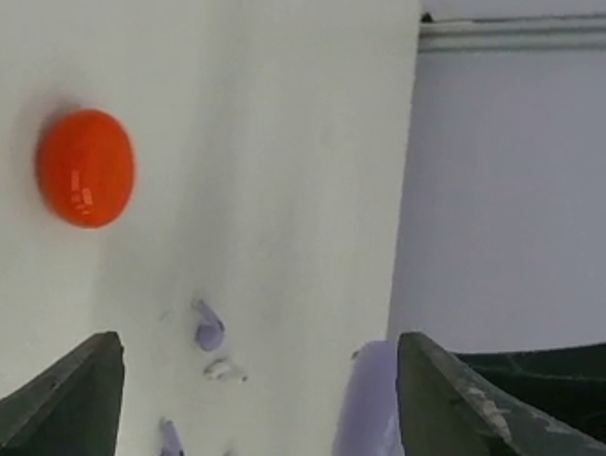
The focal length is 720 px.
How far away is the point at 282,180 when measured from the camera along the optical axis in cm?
51.5

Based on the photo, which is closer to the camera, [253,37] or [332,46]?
[253,37]

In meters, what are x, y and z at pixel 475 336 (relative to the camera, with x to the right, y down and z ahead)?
(0.208, 0.131, 0.875)

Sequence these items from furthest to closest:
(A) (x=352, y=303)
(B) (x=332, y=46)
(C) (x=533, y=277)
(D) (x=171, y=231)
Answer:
(C) (x=533, y=277)
(A) (x=352, y=303)
(B) (x=332, y=46)
(D) (x=171, y=231)

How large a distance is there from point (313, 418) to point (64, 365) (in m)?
0.526

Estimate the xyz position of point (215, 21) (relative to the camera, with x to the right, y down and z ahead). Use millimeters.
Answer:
(-50, -117, 406)

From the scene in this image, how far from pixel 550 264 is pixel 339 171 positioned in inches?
13.88

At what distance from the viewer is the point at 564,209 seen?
0.861m

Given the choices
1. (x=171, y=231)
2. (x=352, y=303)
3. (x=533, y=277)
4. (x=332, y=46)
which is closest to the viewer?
(x=171, y=231)

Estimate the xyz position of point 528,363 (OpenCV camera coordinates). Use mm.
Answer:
(84, 51, 269)

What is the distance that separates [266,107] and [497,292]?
496 millimetres

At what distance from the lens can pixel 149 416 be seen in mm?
367

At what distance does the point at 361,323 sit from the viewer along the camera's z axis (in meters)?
0.743

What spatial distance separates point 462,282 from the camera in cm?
88.8

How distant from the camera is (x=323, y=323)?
62.5 cm

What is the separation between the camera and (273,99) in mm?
491

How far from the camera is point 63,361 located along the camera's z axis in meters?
0.117

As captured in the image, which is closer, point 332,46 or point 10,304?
point 10,304

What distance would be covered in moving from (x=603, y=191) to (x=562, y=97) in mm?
123

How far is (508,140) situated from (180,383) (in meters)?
0.623

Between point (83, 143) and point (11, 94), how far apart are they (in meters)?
0.032

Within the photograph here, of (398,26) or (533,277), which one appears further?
(533,277)

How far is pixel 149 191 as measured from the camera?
13.99 inches
